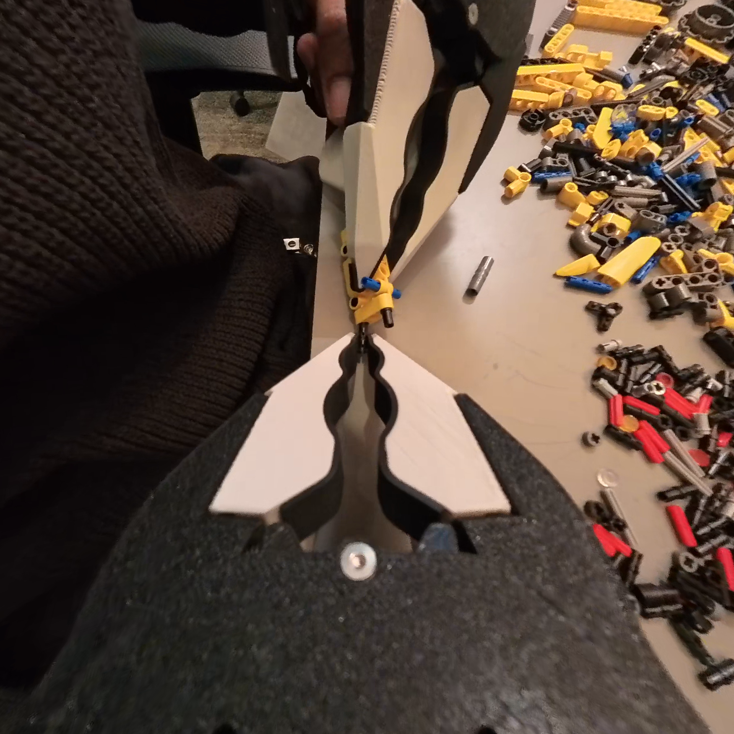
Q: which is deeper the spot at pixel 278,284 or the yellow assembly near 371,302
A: the spot at pixel 278,284
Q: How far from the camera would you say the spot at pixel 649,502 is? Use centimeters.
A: 14.2 centimeters
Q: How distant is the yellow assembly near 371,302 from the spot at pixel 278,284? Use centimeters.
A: 5.8 centimeters
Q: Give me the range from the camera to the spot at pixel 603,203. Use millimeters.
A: 185 millimeters
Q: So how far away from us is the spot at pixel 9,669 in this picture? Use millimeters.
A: 169 millimeters
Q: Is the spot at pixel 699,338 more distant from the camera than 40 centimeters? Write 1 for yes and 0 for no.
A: 0
